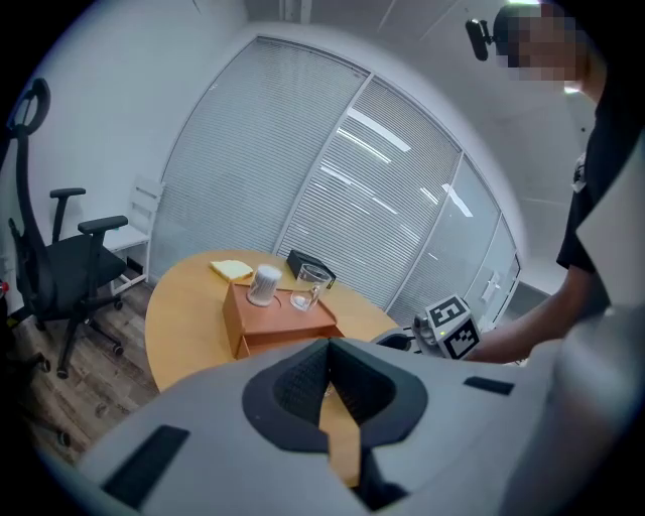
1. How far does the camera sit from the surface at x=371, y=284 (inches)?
approx. 47.9 in
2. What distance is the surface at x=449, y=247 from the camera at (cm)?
approx. 124.4 cm
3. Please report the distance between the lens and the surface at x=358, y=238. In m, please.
approx. 1.097 m
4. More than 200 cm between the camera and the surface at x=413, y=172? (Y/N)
N
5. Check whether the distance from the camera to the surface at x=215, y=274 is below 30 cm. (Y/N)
N
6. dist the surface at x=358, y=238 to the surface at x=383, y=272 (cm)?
approx. 37.2 cm
